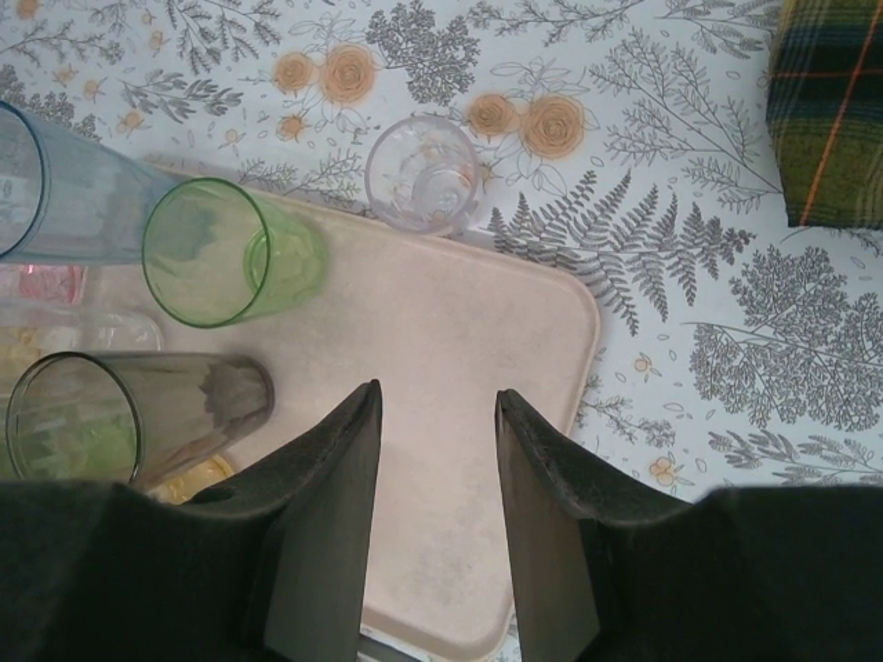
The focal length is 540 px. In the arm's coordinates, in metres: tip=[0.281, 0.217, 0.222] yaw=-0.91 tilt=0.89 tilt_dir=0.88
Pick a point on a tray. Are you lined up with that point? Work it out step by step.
Tray: pixel (451, 323)
Spot straight below the gripper: (525, 356)
Gap right in the image ~ -0.048 m
Gap up in the image ~ 0.021 m
Image right, in the arm's axes = (cos(yaw), sin(yaw)) = (cos(-0.91), sin(-0.91)) = (0.614, -0.790)
Image up, in the arm's axes = (-sin(yaw), cos(yaw)) = (0.790, 0.614)
Move = gap right * image right + gap up * image up = -0.048 * (0.614, -0.790) + 0.021 * (0.790, 0.614) = (-0.013, 0.051) m
Goal = tip + move = (0.281, 0.217) + (-0.013, 0.051) = (0.268, 0.268) m
Length of the move = sqrt((-0.013)**2 + 0.051**2) = 0.053 m
Lined up (within 0.02 m)? 0.053 >= 0.02, so no
